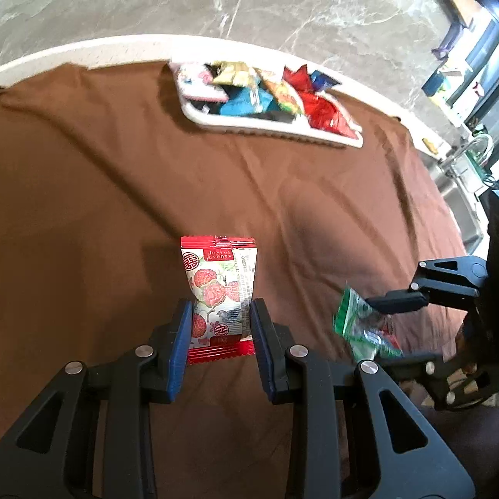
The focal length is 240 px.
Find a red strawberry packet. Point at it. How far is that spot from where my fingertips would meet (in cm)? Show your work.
Where the fingertips would meet: pixel (221, 311), depth ≈ 13.1 cm
Red strawberry packet: pixel (220, 265), depth ≈ 12.4 cm
Ahead = object depth - fingertip depth = 12.4 - 13.1 = -0.7 cm
Right of the fingertips ≈ 0.0 cm
Down from the fingertips ≈ -2.6 cm
Total distance = √(ahead² + right² + down²) = √((-0.7)² + 0.0² + (-2.6)²) = 2.7 cm
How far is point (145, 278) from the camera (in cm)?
18.3
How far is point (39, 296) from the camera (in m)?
0.149
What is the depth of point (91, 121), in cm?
22.4
